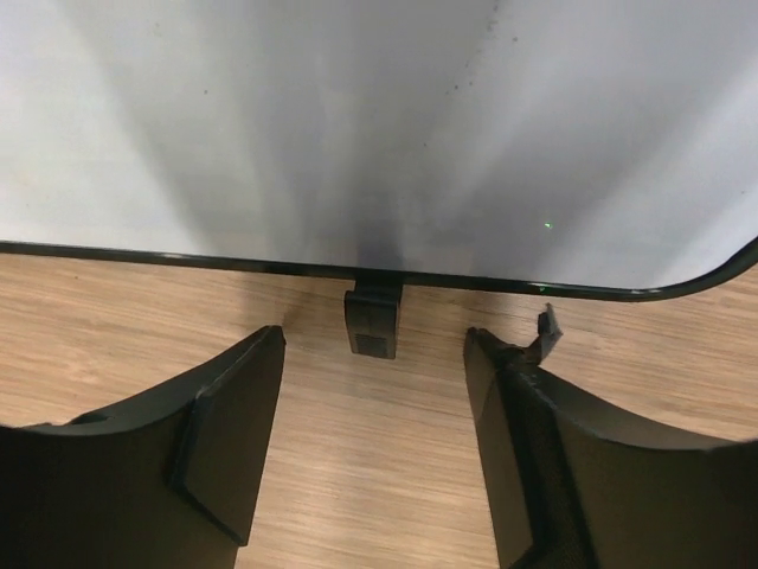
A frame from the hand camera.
- left shift needed to align gripper with the whiteboard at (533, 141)? Yes or no?
= No.
- Distance of the whiteboard from the lens (cm)? Leave out the unit.
= 8.7
